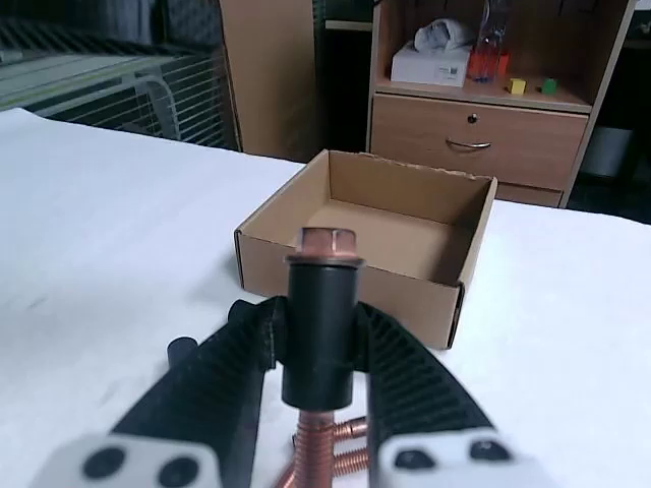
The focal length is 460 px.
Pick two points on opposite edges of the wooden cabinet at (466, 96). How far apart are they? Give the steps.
Real size ≈ 53.2 cm
Opposite edges: (370, 91), (600, 103)
Size in the image = sqrt((600 - 370)^2 + (103 - 91)^2) = 230 px
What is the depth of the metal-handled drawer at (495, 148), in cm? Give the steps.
Real size ≈ 50.8 cm
Opposite edges: (371, 135), (575, 157)
Size in the image = sqrt((575 - 371)^2 + (157 - 135)^2) = 205 px
Depth = focal length * real size / size in the image = 460 * 50.8 / 205 = 114.0 cm
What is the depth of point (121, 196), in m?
0.447
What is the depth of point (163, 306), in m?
0.316
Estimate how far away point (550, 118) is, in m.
1.056
